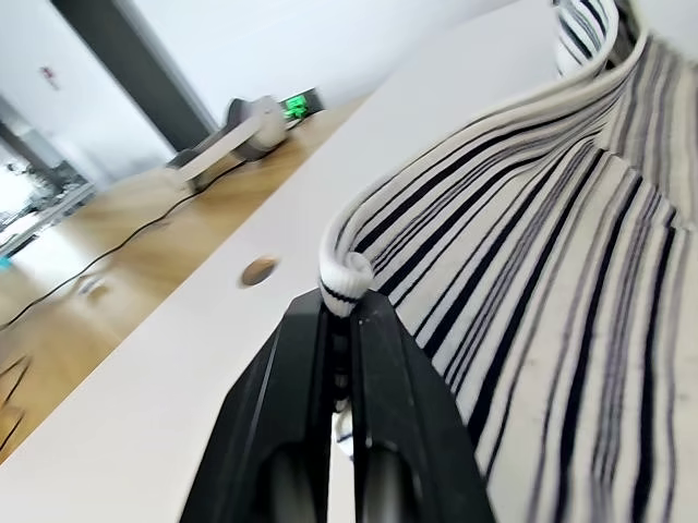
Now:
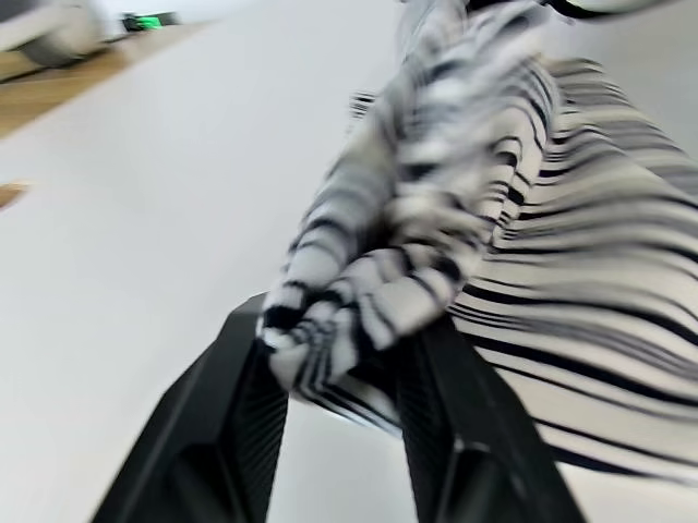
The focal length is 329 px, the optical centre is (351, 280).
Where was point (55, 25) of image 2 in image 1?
[256, 129]
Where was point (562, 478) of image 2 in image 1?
on the gripper
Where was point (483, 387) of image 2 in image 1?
on the gripper
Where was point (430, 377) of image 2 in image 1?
on the gripper
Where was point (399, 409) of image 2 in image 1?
on the gripper
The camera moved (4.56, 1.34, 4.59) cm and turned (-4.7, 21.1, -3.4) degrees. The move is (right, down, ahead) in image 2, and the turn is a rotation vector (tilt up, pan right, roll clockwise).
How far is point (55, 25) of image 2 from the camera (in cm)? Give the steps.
In image 1: (256, 129)
Lens distortion: too large to triangulate
Depth: about 45.9 cm
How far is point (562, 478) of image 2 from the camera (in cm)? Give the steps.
In image 1: it moves with the camera, so can't triangulate
Depth: about 5.4 cm
